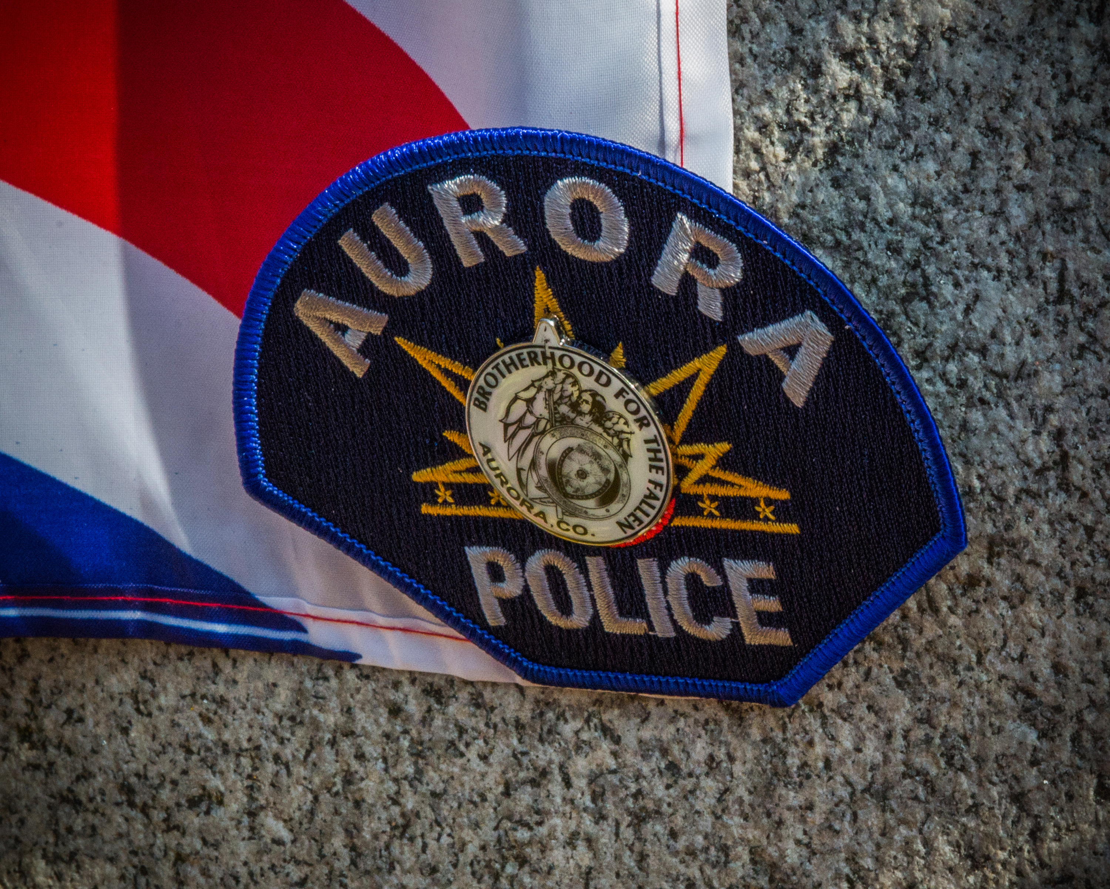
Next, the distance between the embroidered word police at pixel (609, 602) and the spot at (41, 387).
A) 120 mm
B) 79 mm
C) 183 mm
A
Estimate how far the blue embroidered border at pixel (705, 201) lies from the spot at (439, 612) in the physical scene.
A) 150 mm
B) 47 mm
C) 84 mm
C
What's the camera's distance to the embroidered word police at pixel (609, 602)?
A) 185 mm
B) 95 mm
A
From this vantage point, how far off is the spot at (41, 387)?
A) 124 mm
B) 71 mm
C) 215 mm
C
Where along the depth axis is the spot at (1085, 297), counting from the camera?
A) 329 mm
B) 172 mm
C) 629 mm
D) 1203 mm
B
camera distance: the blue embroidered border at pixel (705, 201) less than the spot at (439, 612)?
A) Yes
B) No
A
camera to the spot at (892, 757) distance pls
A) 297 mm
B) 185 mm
B
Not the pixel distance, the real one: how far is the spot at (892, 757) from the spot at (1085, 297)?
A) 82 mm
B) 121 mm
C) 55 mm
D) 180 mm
A
